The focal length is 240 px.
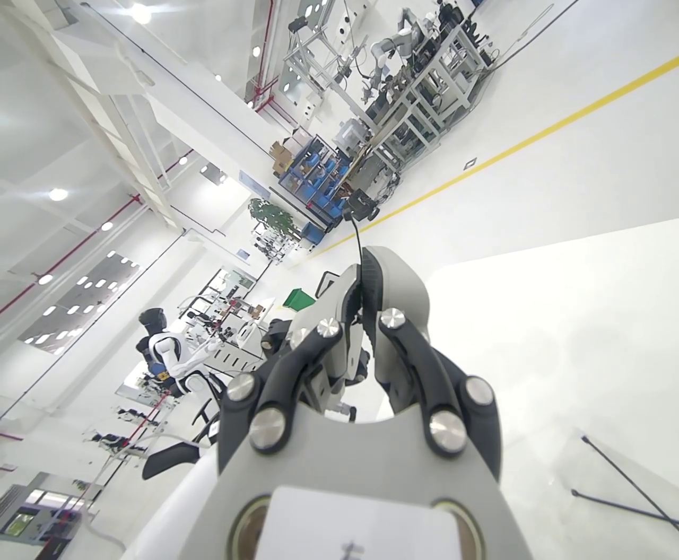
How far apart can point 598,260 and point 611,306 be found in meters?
0.079

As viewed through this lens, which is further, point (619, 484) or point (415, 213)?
point (415, 213)

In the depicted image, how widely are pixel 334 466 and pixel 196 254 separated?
7.358m

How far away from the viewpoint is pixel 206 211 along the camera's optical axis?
6.107m

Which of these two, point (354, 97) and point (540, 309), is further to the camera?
point (354, 97)

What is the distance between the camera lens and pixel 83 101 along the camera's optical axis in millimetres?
3826

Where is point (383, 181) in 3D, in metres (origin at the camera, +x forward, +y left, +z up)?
(4.276, -0.422, 1.456)

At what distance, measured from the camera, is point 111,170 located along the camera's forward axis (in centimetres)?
499.2

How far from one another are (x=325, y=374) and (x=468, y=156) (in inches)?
114.45

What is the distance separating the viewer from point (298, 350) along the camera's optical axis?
0.251 ft

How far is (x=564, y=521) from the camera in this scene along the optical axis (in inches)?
8.70

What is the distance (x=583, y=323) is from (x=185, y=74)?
5.935 meters

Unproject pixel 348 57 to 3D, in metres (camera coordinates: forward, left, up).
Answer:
(3.730, 0.176, 3.237)

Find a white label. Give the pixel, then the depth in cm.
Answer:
[360, 524], 4.4 cm

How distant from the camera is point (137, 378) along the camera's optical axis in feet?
16.719

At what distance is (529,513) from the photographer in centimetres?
24.2

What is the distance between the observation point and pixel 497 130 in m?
2.340

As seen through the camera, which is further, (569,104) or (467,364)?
(569,104)

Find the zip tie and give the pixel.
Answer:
(358, 246)
